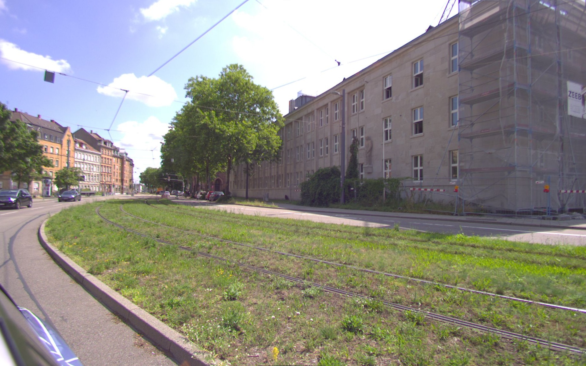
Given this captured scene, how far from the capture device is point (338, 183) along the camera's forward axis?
23400 millimetres

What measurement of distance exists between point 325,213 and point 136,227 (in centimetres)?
1228

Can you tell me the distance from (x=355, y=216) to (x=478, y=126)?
9302mm

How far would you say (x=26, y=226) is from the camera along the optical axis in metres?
12.5

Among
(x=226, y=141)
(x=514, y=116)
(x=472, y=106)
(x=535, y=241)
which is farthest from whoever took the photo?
(x=226, y=141)

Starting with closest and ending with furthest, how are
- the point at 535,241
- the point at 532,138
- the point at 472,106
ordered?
the point at 535,241
the point at 532,138
the point at 472,106

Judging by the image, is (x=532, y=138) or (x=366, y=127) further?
(x=366, y=127)

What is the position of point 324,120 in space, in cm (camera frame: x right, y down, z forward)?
(426, -712, 3594)

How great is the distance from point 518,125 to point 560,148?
7133 mm

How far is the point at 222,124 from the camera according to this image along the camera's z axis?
109ft

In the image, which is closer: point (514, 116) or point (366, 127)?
point (514, 116)

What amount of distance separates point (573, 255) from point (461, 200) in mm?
13098

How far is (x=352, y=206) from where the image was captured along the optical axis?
22054mm

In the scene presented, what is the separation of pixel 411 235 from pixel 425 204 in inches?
432

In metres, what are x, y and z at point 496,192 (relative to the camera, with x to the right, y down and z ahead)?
(11.82, 0.60, 17.30)

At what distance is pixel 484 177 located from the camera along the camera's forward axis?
15.6 metres

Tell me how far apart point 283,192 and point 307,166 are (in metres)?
8.12

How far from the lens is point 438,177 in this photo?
2085 centimetres

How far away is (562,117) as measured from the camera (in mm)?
16477

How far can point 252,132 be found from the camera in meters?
34.9

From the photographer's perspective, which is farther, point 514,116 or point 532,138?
point 514,116

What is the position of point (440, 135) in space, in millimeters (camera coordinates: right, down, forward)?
(10397, -3103, 20766)

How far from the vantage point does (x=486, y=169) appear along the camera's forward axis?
642 inches
